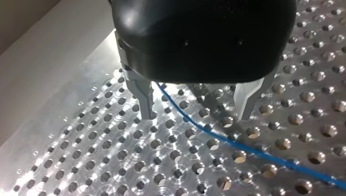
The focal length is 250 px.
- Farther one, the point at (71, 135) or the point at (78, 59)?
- the point at (78, 59)
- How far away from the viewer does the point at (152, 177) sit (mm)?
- approximately 175mm
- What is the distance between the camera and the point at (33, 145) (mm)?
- approximately 235mm
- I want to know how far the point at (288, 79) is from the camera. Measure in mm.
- approximately 184mm
